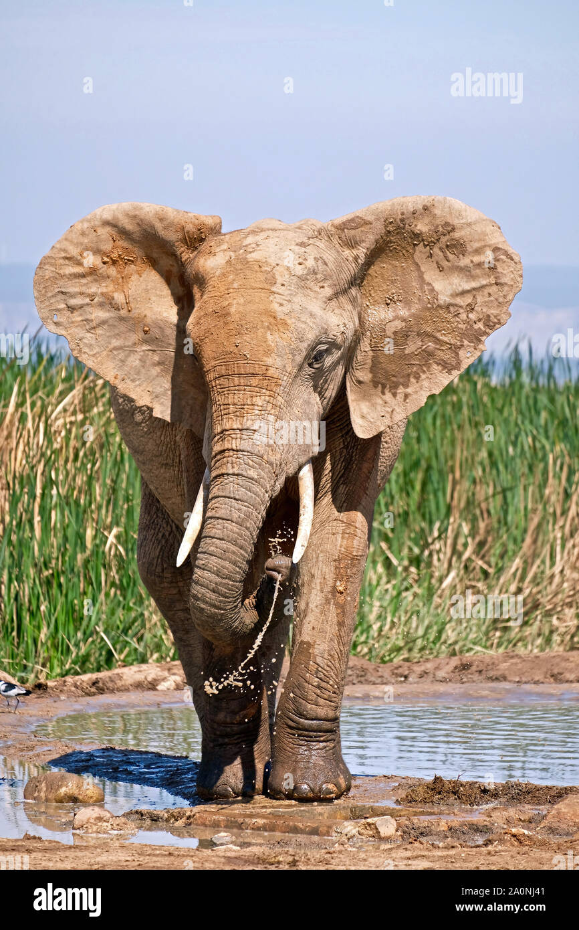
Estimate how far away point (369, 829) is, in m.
9.594
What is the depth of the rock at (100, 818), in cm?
986.7
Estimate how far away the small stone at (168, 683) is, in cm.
1631.2
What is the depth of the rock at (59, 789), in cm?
1101.6
